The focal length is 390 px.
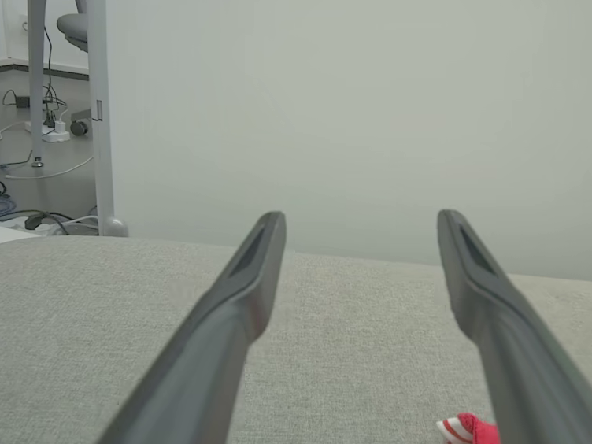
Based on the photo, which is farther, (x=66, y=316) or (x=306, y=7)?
(x=306, y=7)

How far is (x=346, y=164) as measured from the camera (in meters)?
0.677

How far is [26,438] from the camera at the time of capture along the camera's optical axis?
0.853ft

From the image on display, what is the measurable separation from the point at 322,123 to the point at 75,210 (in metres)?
0.971

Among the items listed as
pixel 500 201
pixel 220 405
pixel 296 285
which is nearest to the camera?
pixel 220 405

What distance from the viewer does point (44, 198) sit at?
1.317m

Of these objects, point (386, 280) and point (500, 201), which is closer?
point (386, 280)

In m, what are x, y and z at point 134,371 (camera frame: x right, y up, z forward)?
(-0.120, -0.111, 0.308)

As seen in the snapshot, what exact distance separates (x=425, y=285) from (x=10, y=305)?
41.6cm

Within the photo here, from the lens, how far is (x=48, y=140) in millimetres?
1750

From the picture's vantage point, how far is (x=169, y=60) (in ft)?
2.012

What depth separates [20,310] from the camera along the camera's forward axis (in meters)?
0.361

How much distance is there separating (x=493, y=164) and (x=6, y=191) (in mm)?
1436

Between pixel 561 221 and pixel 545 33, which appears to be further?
pixel 561 221

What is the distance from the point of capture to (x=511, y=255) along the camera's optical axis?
0.748 meters

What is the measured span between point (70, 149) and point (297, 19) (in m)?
1.475

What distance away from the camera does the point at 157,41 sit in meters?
0.601

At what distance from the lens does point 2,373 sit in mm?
302

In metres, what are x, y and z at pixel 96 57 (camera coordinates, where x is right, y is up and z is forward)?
(-0.309, 0.256, 0.615)

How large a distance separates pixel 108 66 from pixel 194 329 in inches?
26.49

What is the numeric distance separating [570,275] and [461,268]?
88.5 centimetres

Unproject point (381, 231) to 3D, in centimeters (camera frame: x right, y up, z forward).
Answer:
(16.7, -1.8, 73.7)

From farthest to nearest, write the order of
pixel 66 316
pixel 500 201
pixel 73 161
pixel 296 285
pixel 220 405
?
1. pixel 73 161
2. pixel 500 201
3. pixel 296 285
4. pixel 66 316
5. pixel 220 405
